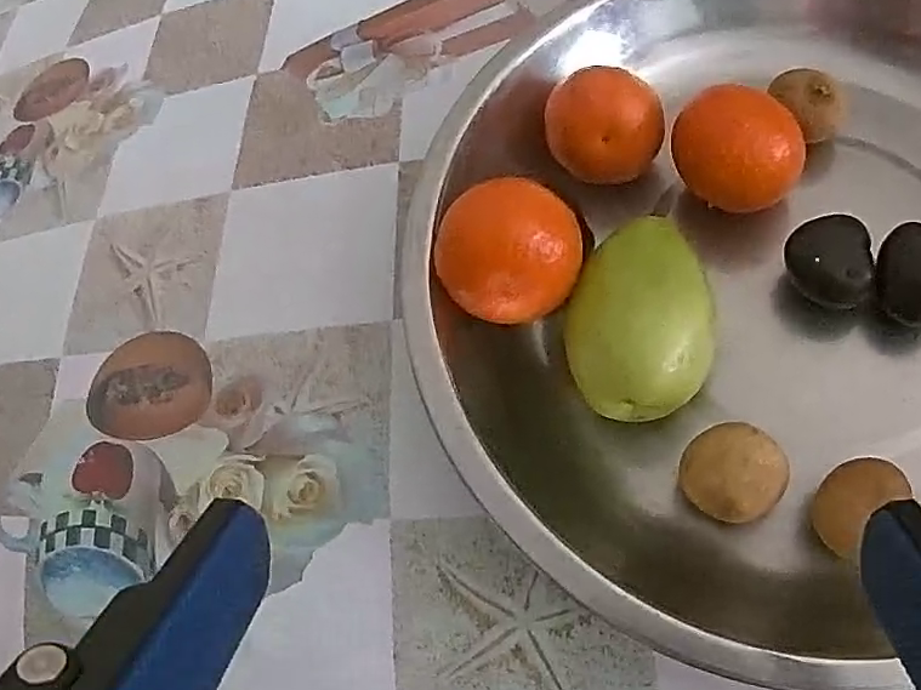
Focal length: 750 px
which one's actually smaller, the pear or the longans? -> the longans
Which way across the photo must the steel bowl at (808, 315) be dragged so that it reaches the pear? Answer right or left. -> left
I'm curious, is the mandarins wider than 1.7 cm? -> yes
